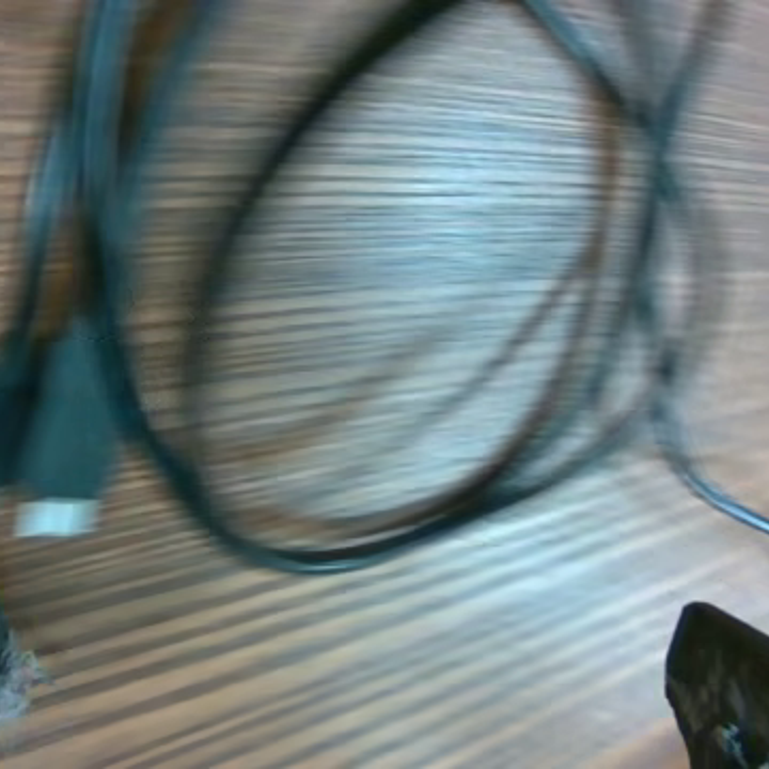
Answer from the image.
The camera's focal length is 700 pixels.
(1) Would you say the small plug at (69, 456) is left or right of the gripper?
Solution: Pretty sure it's left.
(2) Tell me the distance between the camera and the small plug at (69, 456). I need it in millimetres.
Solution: The depth is 98 mm.
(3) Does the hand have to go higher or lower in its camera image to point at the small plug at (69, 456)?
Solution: Go up to aim at the small plug at (69, 456).
